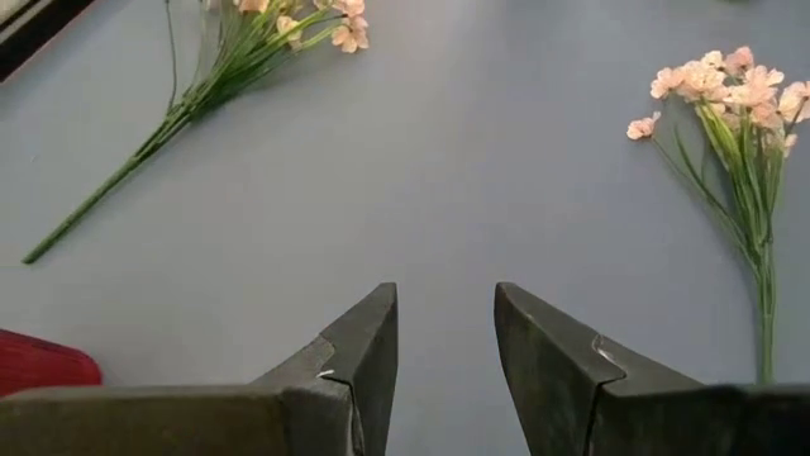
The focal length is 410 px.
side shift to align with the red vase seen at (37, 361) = left: 0.17 metres
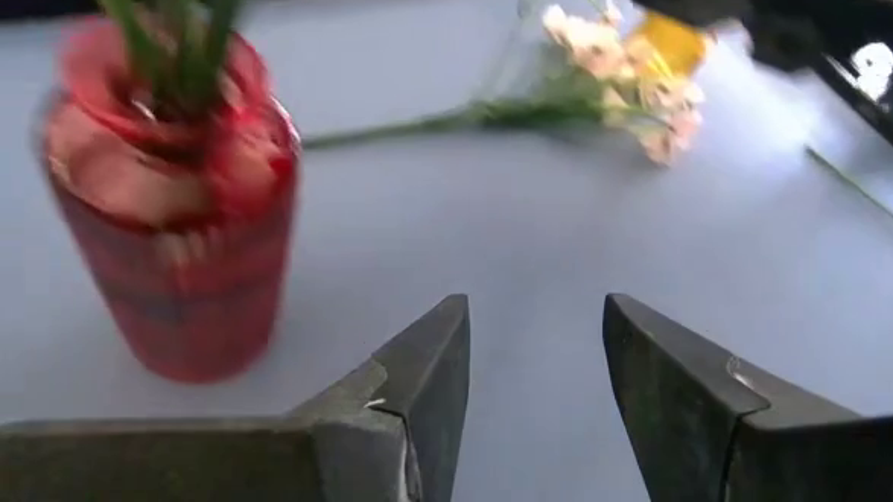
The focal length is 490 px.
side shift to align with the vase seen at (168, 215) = left: 0.08 metres
